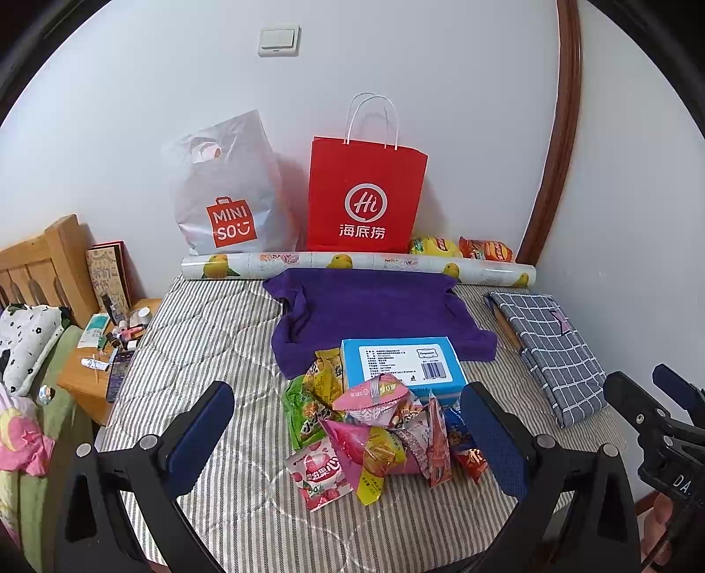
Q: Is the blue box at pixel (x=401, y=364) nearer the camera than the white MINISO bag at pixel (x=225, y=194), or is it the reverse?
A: the blue box
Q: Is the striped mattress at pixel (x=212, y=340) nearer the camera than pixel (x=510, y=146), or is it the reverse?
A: the striped mattress at pixel (x=212, y=340)
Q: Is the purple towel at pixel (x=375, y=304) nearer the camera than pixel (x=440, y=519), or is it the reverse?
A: pixel (x=440, y=519)
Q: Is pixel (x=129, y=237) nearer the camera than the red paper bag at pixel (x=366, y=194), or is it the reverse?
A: the red paper bag at pixel (x=366, y=194)
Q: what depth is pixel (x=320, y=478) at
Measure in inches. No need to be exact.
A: about 10 inches
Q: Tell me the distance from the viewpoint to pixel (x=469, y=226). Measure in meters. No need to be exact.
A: about 0.71 meters
